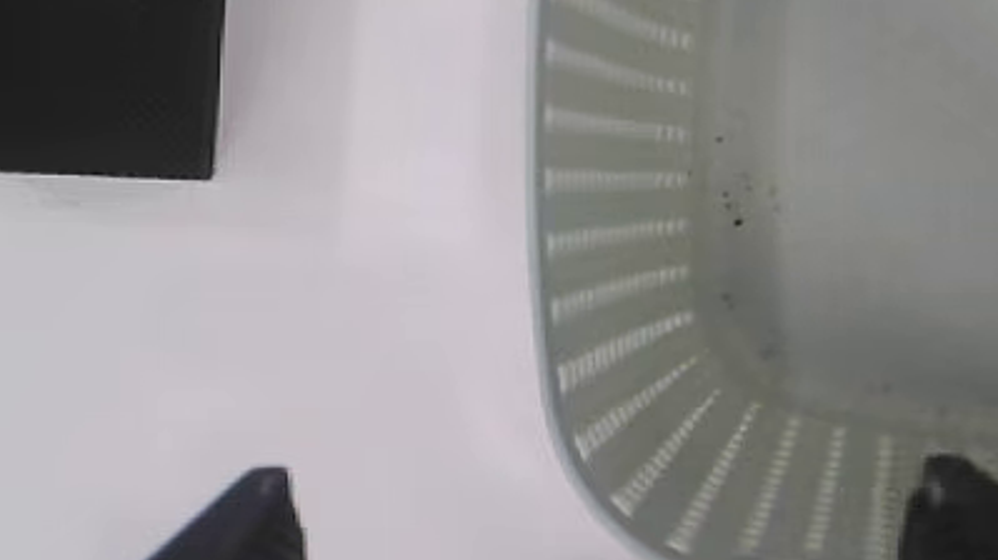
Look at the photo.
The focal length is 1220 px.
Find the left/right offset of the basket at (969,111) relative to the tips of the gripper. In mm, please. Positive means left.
-86

